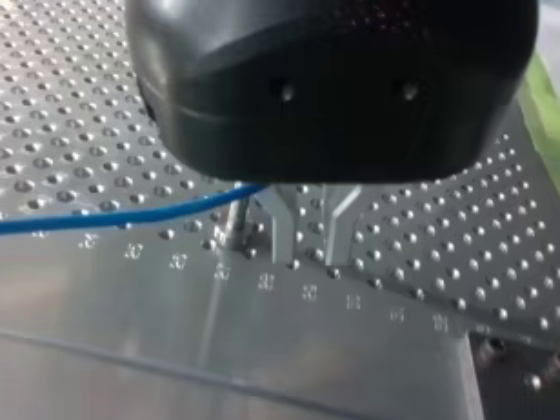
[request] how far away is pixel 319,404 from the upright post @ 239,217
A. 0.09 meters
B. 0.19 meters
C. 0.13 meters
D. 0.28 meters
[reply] A
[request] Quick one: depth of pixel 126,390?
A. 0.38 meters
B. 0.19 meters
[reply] B
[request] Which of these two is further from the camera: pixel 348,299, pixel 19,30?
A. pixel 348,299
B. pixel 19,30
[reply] B
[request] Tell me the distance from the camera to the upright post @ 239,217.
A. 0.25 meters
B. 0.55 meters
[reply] A
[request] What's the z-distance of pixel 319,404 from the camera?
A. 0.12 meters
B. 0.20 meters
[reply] B
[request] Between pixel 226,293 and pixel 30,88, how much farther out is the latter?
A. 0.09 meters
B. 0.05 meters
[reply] A
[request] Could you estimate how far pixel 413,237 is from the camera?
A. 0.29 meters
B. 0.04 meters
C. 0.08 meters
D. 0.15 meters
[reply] A
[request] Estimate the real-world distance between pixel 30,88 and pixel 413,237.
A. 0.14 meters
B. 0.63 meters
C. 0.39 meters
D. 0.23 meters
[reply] D
